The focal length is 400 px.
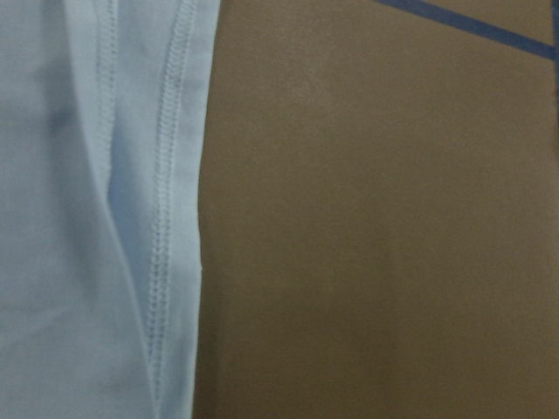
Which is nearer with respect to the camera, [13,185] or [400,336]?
[13,185]

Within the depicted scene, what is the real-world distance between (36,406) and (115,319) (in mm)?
36

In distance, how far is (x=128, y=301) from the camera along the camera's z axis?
0.148m

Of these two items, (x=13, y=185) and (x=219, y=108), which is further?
(x=219, y=108)

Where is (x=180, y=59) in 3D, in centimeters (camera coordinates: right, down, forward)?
(-4.3, -6.4, 17.4)

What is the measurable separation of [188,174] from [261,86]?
0.055 metres

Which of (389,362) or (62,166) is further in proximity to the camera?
(389,362)

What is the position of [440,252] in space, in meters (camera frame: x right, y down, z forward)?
(0.076, 0.021, 0.192)

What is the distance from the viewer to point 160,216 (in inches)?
6.20

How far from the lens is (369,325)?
0.573ft

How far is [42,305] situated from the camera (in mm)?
141

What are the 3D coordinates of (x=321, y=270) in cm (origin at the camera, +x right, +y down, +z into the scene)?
(1.8, 2.7, 17.4)

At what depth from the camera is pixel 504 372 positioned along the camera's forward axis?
0.615 ft

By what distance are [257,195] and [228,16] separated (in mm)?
87

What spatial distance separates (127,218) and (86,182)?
0.066ft

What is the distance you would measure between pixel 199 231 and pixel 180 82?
0.065 metres

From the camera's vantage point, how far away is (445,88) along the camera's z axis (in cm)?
21.6

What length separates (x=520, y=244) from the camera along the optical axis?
0.676ft

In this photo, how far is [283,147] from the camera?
0.596 ft

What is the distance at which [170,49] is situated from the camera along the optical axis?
0.570 ft

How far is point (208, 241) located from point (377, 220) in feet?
0.256
